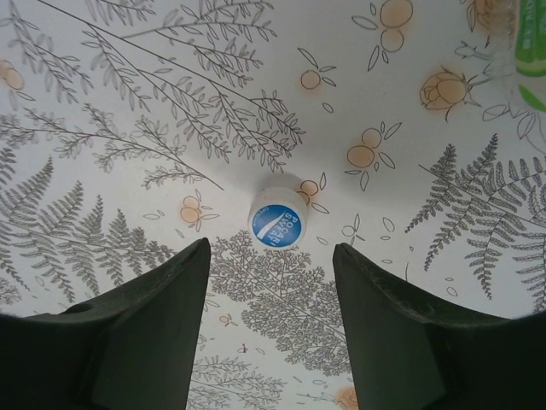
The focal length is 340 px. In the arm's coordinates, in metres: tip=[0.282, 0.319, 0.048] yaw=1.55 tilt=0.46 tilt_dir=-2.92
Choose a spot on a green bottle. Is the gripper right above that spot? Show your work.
Green bottle: at (532, 38)
Going straight down, the gripper lands at: (275, 227)
Error right in the image ≈ 0.084 m
Error up in the image ≈ 0.084 m
Image right, in the arm's axes = (cos(yaw), sin(yaw)) = (cos(1.55), sin(1.55)) = (0.021, 1.000)
Image up, in the arm's axes = (-sin(yaw), cos(yaw)) = (-1.000, 0.021)
Move = error right × image right + error up × image up = 0.084 × (0.021, 1.000) + 0.084 × (-1.000, 0.021) = (-0.082, 0.086) m
Target = tip + move = (0.282, 0.319) + (-0.082, 0.086) = (0.200, 0.405) m
Length of the move = √((-0.082)² + 0.086²) = 0.119 m
Lined up (within 0.02 m)? 0.119 ≥ 0.02, so no
